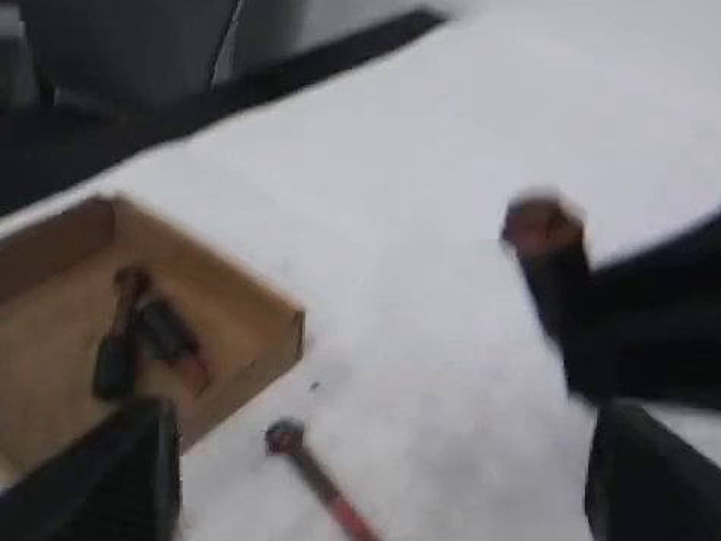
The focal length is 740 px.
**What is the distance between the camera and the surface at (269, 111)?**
61.0 centimeters

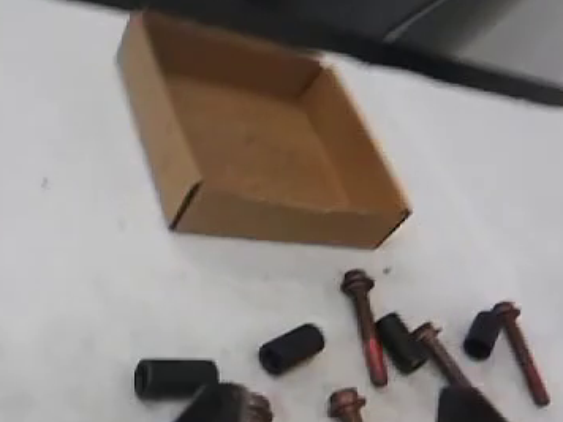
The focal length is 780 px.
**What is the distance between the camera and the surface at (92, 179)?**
42.9 centimeters

